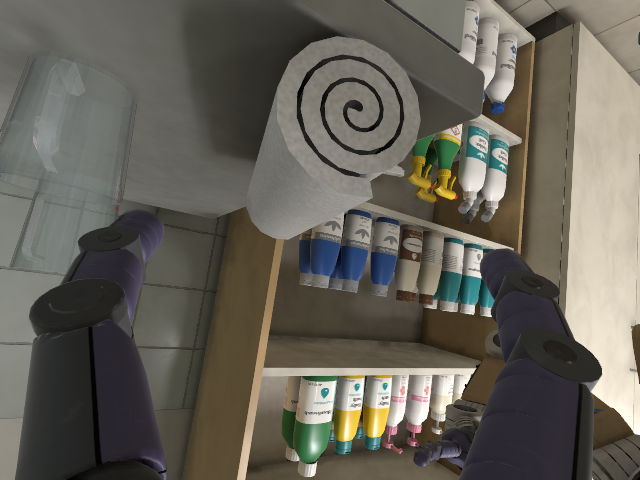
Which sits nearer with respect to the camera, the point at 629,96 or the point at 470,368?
the point at 470,368

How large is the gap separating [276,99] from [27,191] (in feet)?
2.742

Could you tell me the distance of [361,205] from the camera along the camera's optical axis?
0.743 m

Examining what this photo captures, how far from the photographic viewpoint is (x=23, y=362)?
70.2cm

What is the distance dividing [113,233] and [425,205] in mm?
1307

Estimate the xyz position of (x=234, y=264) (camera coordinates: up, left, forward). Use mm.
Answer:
(-59, 206, 815)

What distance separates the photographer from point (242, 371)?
0.640 metres

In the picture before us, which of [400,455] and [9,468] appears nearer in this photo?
[9,468]

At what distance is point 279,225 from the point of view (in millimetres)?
258

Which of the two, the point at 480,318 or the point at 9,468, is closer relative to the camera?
the point at 9,468

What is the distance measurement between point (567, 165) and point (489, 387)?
713mm

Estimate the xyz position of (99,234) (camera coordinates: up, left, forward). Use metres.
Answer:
(0.002, 0.072, 0.110)

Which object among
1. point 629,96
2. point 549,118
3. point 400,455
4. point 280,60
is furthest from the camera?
point 629,96

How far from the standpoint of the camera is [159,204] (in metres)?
0.674

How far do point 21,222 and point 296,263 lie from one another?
0.647 metres

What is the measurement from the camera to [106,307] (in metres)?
0.080

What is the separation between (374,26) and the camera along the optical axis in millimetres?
158

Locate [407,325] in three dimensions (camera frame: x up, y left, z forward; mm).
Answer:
(-315, -323, 1248)

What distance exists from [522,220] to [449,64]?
3.367 feet

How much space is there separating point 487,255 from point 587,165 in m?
1.183

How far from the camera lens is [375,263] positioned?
788 mm

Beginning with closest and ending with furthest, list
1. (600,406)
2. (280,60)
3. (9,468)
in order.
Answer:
(280,60), (600,406), (9,468)

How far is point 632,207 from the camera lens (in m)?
1.193
